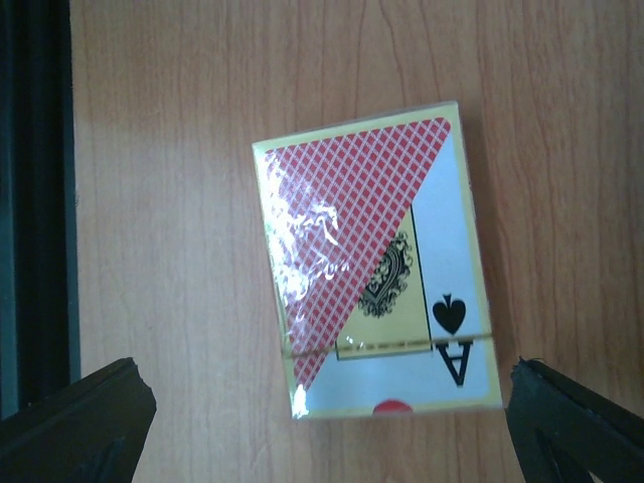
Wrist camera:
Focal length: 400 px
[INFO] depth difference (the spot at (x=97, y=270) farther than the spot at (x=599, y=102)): 0.032 metres
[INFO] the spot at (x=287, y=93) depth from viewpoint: 0.144 metres
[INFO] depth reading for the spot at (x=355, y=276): 0.120 metres
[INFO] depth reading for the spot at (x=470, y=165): 0.133 metres
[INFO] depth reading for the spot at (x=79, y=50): 0.158 metres
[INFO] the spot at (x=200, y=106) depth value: 0.150 metres
